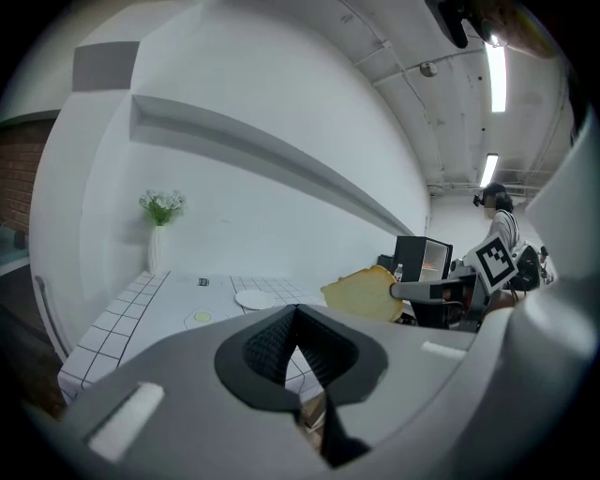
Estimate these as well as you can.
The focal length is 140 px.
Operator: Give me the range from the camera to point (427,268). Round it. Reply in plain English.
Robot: 101cm from the camera.
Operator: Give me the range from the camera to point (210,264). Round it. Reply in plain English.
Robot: 64cm from the camera.
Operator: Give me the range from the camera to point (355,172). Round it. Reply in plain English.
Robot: 96cm from the camera.
